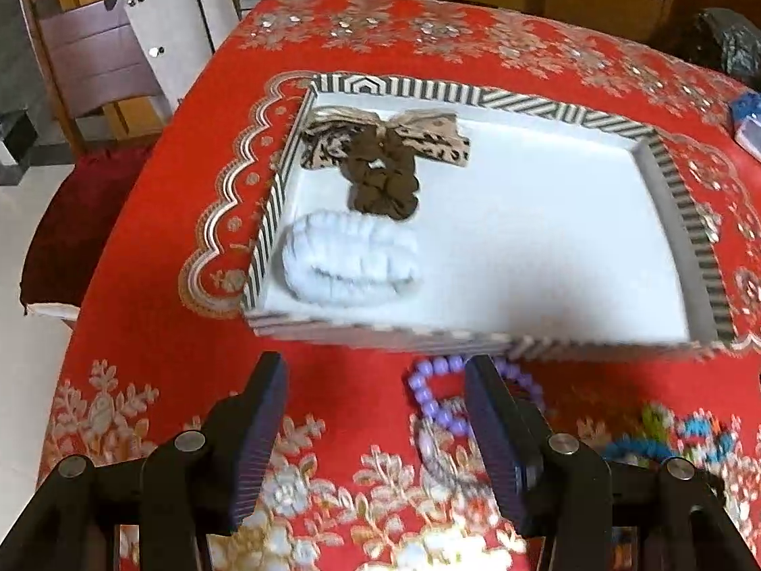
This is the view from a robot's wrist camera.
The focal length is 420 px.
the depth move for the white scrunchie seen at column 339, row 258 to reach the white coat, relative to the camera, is farther
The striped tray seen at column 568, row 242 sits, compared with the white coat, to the right in the photo.
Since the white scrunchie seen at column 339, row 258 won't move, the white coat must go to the right in the image to meet it.
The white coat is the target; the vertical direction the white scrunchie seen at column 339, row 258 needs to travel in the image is up.
